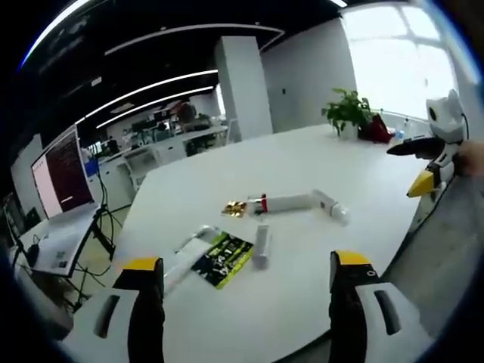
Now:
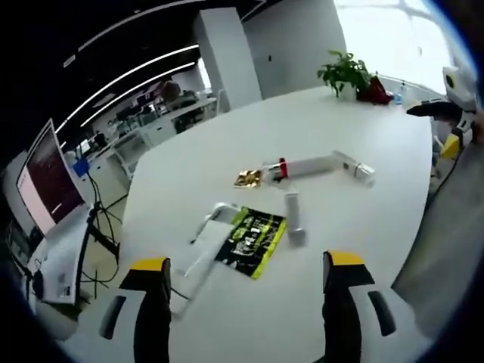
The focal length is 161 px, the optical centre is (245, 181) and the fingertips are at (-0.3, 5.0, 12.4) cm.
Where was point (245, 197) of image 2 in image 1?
[227, 224]
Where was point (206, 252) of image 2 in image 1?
[185, 261]
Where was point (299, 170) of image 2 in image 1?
[278, 206]
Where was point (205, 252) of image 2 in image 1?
[184, 262]
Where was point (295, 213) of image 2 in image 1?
[262, 242]
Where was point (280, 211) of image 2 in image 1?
[252, 239]
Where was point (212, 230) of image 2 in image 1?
[194, 245]
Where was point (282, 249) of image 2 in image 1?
[246, 269]
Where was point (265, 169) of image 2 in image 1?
[249, 202]
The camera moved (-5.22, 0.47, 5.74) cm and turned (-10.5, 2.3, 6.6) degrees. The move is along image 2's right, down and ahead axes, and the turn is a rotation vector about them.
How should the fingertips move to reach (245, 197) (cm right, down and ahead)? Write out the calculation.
Same point in image 1: (227, 224)
Lens distortion: small
Without the rotation = (227, 224) rotated by (10.5, -2.3, -6.6) degrees = (224, 196)
Parallax in x = 224 - 245 = -21 px
Pixels from centre = 224 - 245 = -21 px
Depth = (focal length * move right - pixels from centre * move ahead) / parallax = (161 * (-5.22) - (-21) * 5.74) / (-21) = (-840.42 - (-120.54)) / (-21) = -719.88 / (-21) = 34.3 cm
Right of the camera = (x - centre x) * depth / focal length = (245 - 245) * 34.3 / 161 = 0.0 cm
Down from the camera = (y - centre y) * depth / focal length = (197 - 181) * 34.3 / 161 = 3.4 cm
From the fingertips = (right, down, depth) - fingertips = (0.0, 3.4, 34.3) - (-0.3, 5.0, 12.4) = (0.3, -1.6, 21.9) cm
If I closed now, would that point be between the fingertips? no
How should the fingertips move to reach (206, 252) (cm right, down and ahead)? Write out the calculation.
Same point in image 1: (185, 261)
Lens distortion: too large to triangulate
Depth by eye ~ 25.8 cm
Right of the camera ~ -6.8 cm
Down from the camera ~ 12.5 cm
From the fingertips = (right, down, depth) - fingertips = (-6.8, 12.5, 25.8) - (-0.3, 5.0, 12.4) = (-6.5, 7.5, 13.4) cm
If I closed now, would that point be between the fingertips? no
